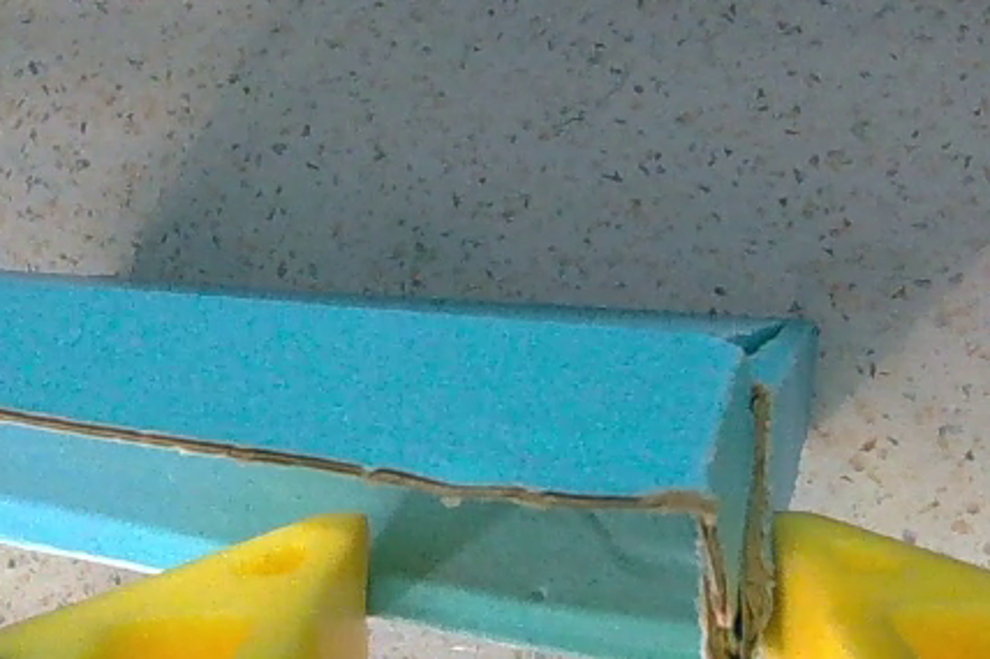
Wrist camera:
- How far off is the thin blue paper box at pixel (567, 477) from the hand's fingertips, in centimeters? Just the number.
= 2.4
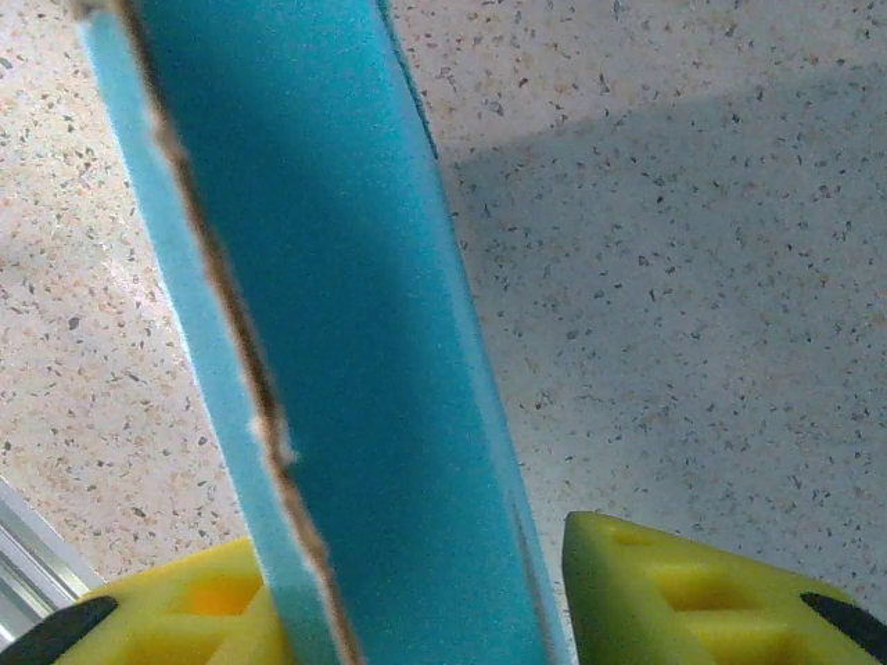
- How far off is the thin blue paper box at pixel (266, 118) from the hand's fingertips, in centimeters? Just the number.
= 7.2
